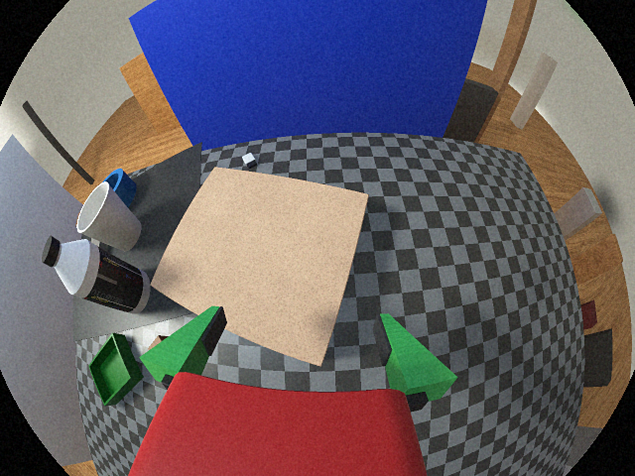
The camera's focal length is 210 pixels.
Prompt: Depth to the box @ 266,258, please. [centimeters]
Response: 19.6 cm

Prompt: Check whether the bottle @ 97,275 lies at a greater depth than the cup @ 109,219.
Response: no

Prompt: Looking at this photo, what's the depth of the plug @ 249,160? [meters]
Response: 0.304 m

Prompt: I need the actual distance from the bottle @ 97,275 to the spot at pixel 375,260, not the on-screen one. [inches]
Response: 12.4 in

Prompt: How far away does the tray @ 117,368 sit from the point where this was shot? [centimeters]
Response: 17.2 cm

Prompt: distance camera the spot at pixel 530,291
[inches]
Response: 7.6 in

